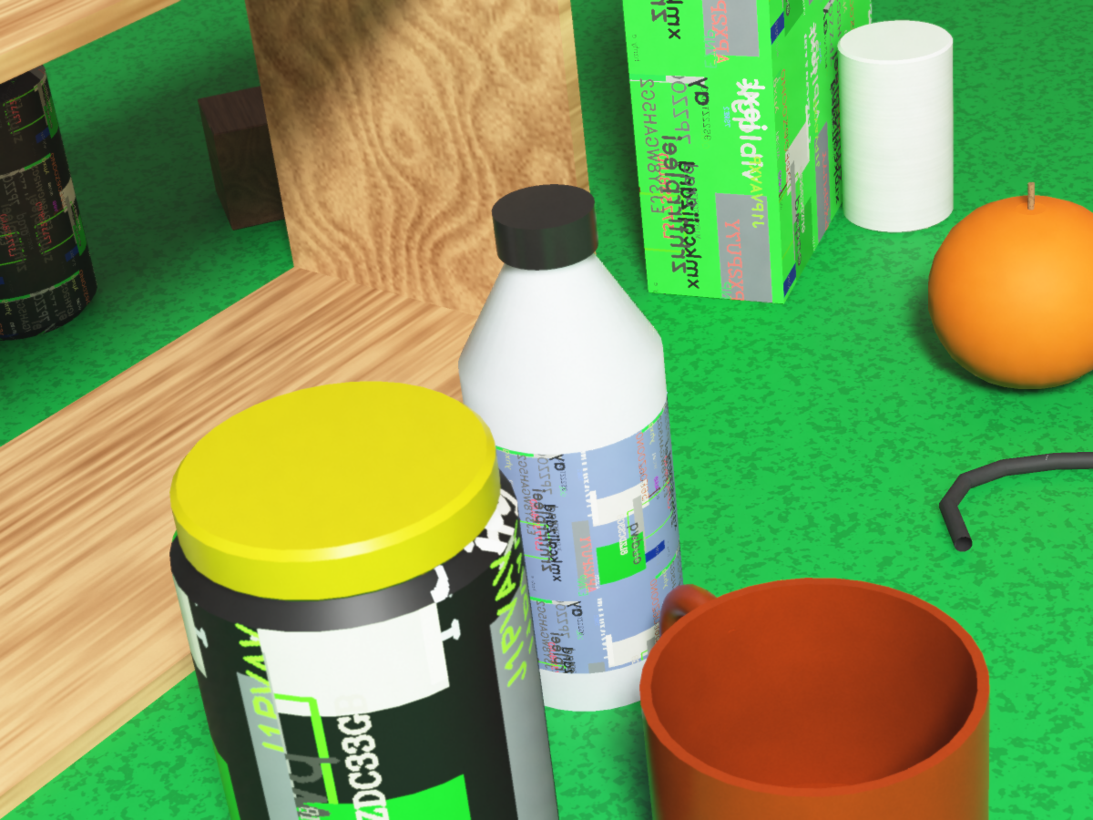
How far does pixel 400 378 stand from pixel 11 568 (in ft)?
0.58

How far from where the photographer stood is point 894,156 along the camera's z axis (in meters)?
0.89

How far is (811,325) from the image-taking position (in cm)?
84.8

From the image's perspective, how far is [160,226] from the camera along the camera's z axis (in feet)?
3.28

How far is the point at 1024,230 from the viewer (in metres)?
0.75

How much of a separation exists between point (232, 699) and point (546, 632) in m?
0.15

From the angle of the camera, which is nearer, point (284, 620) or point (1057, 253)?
point (284, 620)

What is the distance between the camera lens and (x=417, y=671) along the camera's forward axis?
0.50 m

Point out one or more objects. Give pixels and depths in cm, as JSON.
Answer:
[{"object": "bottle", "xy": [577, 445], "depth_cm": 59.9}, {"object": "cylinder", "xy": [896, 126], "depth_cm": 88.5}]

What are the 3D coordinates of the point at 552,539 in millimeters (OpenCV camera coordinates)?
(2, 39, 617)

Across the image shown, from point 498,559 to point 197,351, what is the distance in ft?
1.28

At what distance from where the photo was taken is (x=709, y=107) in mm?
831

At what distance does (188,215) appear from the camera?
1008 millimetres

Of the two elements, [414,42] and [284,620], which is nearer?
[284,620]

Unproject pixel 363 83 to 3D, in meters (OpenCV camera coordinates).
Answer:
(-0.075, -0.134, 0.845)

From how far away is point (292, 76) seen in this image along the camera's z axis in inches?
34.25

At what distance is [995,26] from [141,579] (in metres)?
0.61

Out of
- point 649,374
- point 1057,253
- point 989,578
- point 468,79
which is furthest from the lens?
point 468,79
